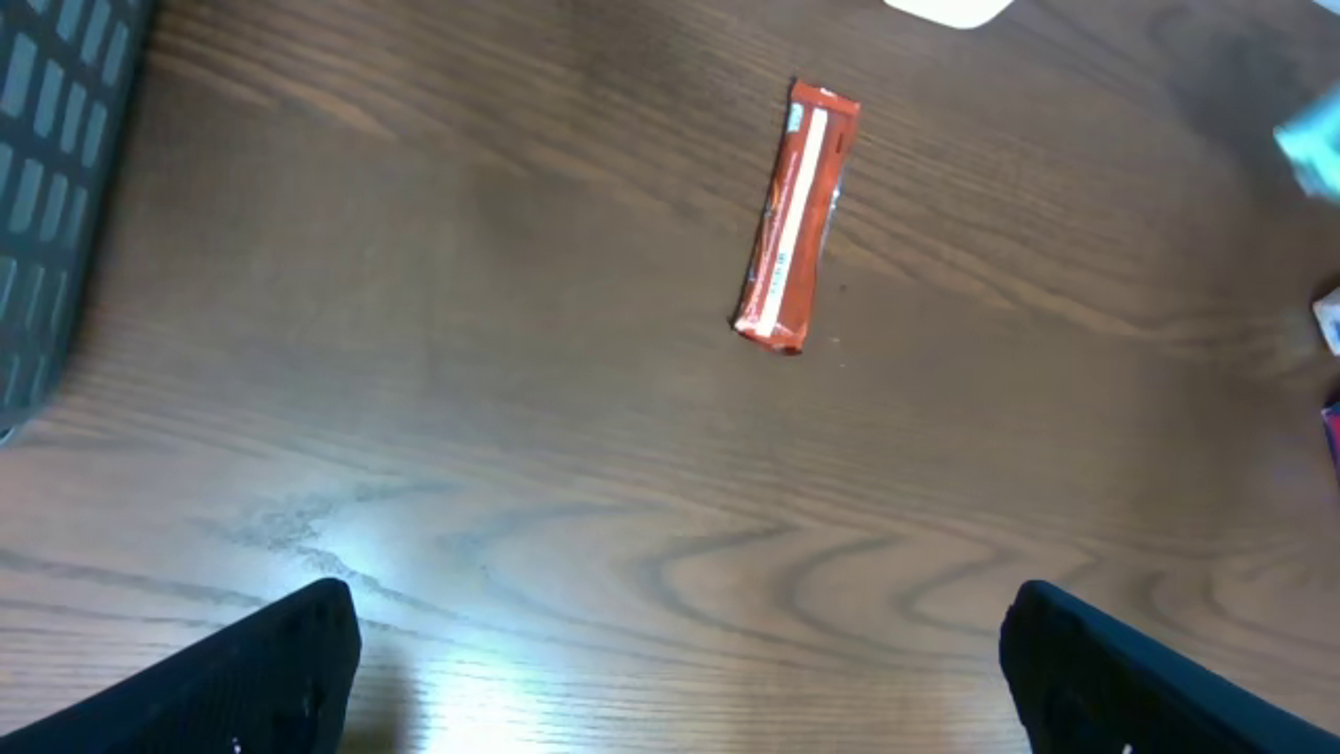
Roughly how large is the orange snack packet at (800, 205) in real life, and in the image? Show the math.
Real size ≈ 17.7 cm
Endpoints: (767, 345), (828, 91)
Size in the image = √((828 - 767)² + (345 - 91)²) = 261 px
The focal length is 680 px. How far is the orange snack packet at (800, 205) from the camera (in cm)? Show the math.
Distance = focal length · real size / size in the image = 680 · 17.7 / 261 = 46.1 cm
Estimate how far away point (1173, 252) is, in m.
0.56
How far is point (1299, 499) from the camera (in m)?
0.62
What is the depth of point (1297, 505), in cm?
61.7
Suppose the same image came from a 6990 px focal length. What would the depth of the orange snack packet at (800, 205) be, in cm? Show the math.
Distance = focal length · real size / size in the image = 6990 · 17.7 / 261 = 474.0 cm
